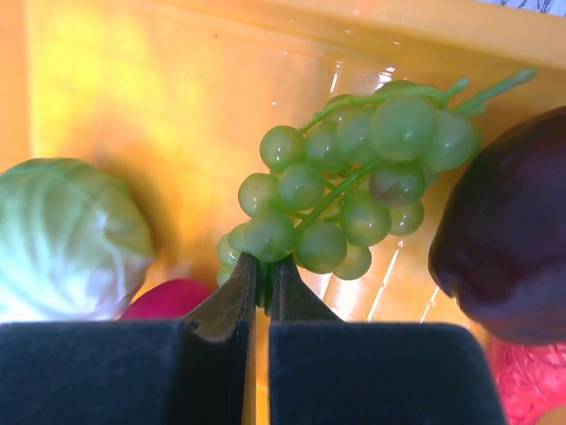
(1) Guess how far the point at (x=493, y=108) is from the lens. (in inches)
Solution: About 5.8 in from the camera.
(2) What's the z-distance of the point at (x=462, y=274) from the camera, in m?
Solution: Around 0.118 m.
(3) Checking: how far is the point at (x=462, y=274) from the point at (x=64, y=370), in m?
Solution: Approximately 0.119 m.
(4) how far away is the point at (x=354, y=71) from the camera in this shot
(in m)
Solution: Looks like 0.162 m.
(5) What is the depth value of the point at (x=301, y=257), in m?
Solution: Looks like 0.126 m.
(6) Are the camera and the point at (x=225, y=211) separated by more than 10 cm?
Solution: yes
